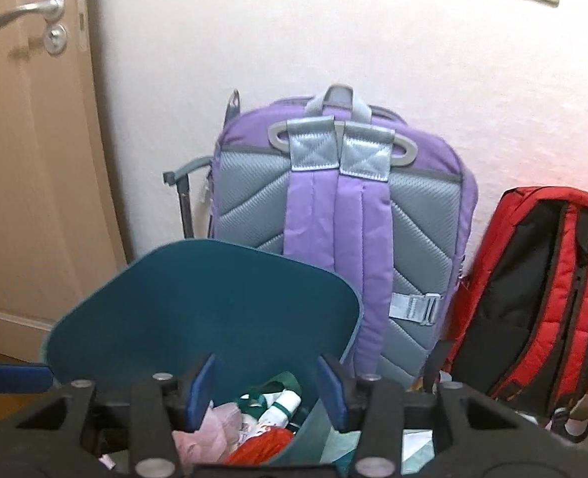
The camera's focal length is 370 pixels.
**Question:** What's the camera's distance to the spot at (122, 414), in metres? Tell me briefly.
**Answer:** 0.079 m.

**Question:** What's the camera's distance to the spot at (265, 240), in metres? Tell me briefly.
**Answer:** 0.440 m.

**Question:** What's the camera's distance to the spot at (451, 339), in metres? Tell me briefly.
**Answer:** 0.486 m.

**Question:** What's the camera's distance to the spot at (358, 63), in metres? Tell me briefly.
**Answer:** 0.475 m.

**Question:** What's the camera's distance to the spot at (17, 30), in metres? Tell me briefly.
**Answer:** 0.470 m.

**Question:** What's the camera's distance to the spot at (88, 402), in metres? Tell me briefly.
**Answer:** 0.072 m.

